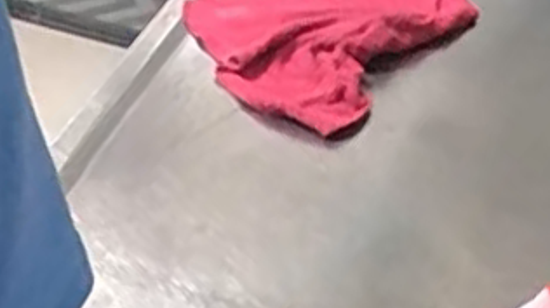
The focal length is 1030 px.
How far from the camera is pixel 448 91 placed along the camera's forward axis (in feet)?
3.163

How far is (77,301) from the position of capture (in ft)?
1.373

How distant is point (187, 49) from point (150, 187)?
0.206 metres

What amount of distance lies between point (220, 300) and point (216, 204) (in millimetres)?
107

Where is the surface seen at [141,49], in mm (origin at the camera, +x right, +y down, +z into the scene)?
(-126, -99, 971)

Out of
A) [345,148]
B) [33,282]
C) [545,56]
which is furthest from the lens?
[545,56]

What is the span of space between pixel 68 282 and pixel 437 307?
0.353m

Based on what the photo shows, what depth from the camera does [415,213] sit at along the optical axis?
31.81 inches

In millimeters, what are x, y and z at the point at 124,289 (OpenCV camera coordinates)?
(-103, 93, 707)

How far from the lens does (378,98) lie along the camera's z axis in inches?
36.41

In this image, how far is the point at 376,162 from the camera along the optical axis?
2.816 ft

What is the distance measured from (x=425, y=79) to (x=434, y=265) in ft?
0.872

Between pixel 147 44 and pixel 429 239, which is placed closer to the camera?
pixel 429 239

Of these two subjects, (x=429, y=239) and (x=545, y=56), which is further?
(x=545, y=56)

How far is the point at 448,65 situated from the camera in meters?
1.006

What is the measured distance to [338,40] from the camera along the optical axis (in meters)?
0.938

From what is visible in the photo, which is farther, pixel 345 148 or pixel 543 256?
pixel 345 148

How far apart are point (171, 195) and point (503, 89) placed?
0.380m

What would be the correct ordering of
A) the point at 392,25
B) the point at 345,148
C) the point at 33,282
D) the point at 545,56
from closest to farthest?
1. the point at 33,282
2. the point at 345,148
3. the point at 392,25
4. the point at 545,56

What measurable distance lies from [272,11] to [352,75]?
14.8cm

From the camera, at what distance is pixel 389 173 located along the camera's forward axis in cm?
84.6

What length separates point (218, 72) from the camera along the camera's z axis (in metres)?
0.933

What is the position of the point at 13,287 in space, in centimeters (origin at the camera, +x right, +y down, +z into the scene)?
(-9.9, 5.0, 38.9)
